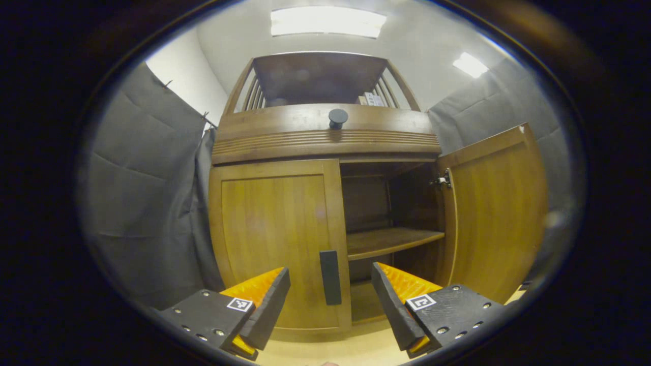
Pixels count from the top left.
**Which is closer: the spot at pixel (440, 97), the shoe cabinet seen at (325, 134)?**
The shoe cabinet seen at (325, 134) is closer.

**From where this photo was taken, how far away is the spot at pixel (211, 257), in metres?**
Somewhere near 0.791 metres.

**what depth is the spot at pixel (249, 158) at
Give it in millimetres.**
About 309 millimetres from the camera.

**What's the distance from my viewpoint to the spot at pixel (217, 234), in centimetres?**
Estimated at 26.4 centimetres.

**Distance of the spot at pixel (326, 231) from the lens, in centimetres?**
Its depth is about 28.4 centimetres.

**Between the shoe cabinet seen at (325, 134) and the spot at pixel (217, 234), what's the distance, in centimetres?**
32.7 centimetres or so.

